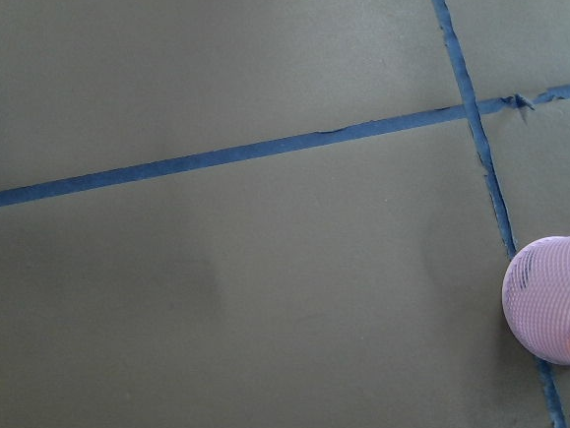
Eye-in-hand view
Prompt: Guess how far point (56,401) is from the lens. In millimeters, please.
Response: 276 millimeters

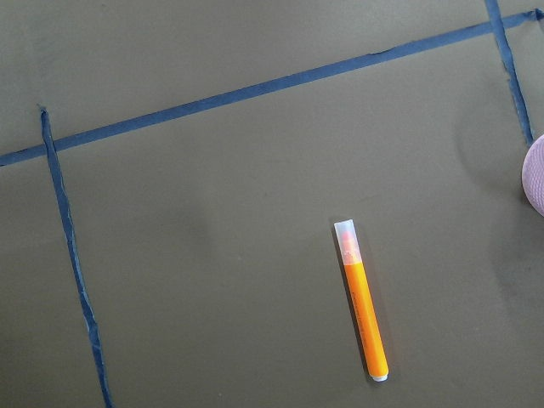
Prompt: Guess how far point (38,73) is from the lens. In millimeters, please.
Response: 353 millimeters

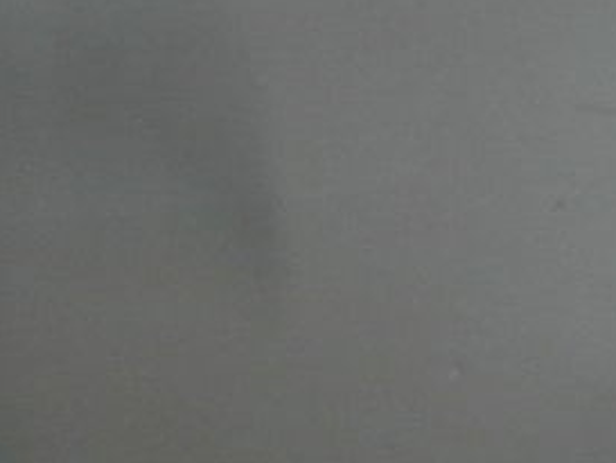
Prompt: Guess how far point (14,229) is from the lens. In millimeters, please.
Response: 319 millimeters

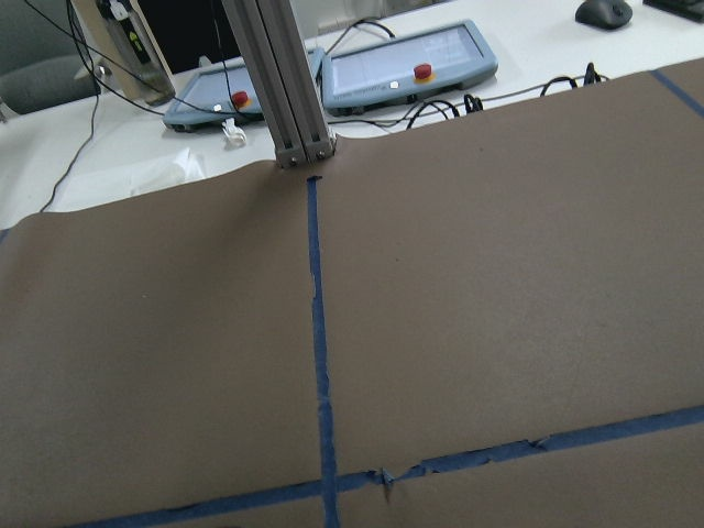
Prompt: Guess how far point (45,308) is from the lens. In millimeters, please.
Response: 511 millimeters

